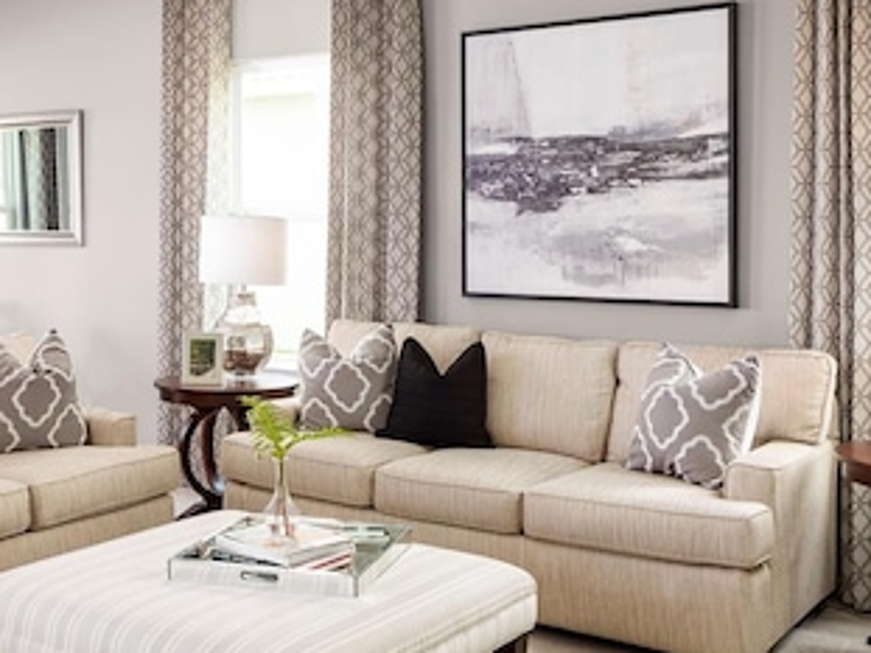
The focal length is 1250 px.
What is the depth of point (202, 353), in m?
5.484
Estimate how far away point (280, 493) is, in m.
3.135
